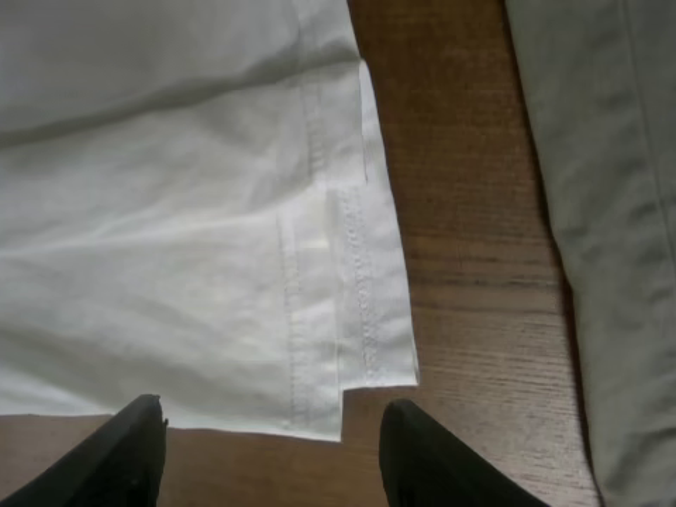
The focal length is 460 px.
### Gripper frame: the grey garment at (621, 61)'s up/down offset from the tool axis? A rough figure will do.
Up 67mm

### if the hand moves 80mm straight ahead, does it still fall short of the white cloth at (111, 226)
Yes

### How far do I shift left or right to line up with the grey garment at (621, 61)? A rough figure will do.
Right 109mm

